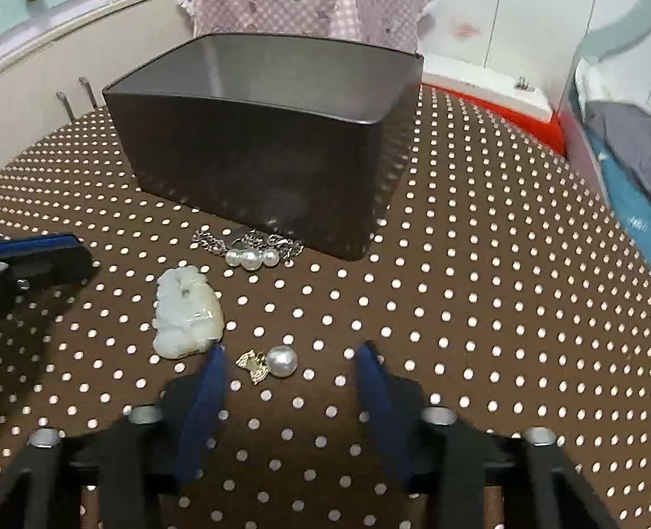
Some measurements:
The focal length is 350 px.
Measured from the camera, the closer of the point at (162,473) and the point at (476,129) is the point at (162,473).
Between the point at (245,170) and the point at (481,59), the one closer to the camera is the point at (245,170).
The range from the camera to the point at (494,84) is 109.2 cm.
